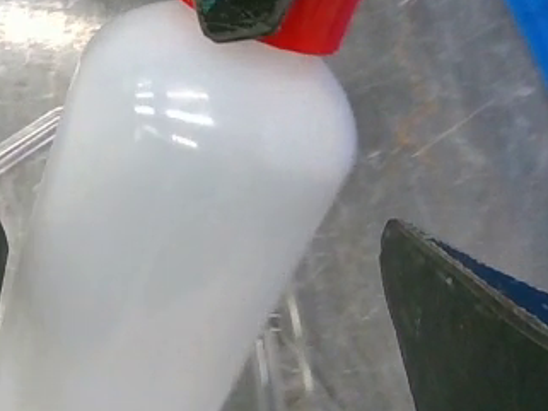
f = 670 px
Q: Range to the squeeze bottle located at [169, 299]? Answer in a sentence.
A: The camera is 0.124 meters from the squeeze bottle located at [169, 299].
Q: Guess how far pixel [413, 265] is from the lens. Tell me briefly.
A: Close to 0.133 meters.
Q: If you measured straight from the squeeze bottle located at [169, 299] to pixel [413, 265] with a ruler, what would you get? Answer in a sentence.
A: I get 0.047 meters.
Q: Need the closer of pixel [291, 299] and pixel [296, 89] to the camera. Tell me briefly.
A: Pixel [296, 89], I think.
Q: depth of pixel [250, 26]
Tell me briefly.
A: 0.108 meters from the camera.
